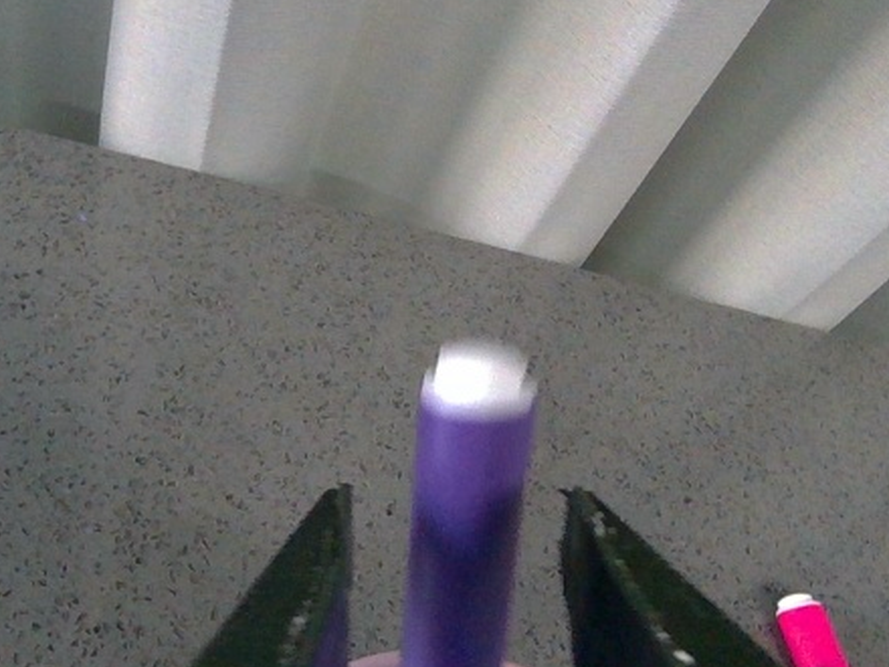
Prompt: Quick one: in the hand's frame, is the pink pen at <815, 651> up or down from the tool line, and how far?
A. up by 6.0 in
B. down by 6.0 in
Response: B

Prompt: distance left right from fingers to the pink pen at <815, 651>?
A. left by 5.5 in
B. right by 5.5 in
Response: B

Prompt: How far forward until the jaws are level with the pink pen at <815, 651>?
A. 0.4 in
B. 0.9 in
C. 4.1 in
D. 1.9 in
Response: C

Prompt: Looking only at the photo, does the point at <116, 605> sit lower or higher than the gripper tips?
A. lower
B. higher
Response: A

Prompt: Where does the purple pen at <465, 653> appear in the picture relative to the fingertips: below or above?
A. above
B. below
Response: B

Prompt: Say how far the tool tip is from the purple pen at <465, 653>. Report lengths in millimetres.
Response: 16 mm

